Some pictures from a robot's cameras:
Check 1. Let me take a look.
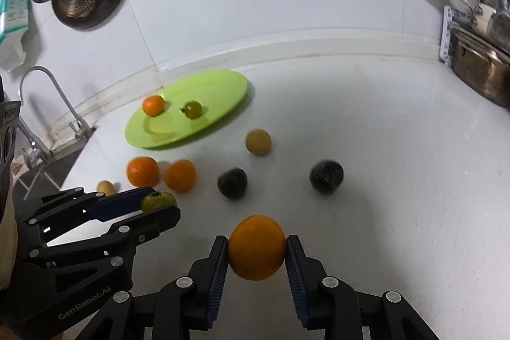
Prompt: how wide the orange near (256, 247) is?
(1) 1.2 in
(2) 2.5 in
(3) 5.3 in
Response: 1

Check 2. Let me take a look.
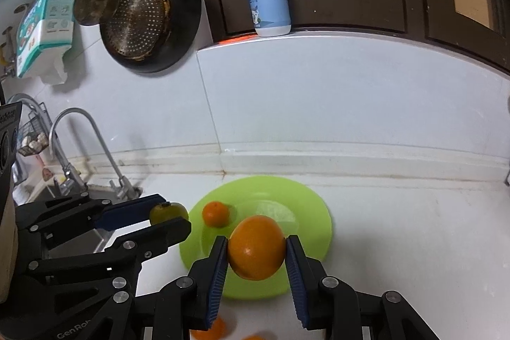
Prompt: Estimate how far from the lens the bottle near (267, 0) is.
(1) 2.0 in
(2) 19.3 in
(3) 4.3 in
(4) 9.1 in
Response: 4

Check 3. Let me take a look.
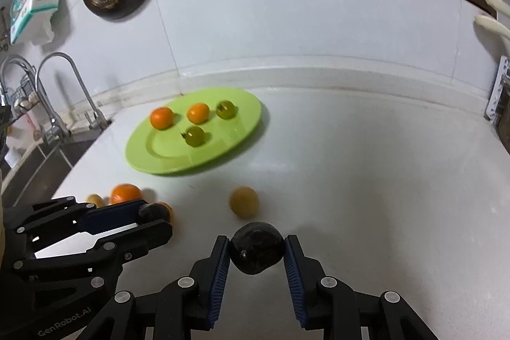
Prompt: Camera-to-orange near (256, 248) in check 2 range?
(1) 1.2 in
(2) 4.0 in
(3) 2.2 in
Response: 2

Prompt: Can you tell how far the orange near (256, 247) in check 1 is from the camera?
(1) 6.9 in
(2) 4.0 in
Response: 2

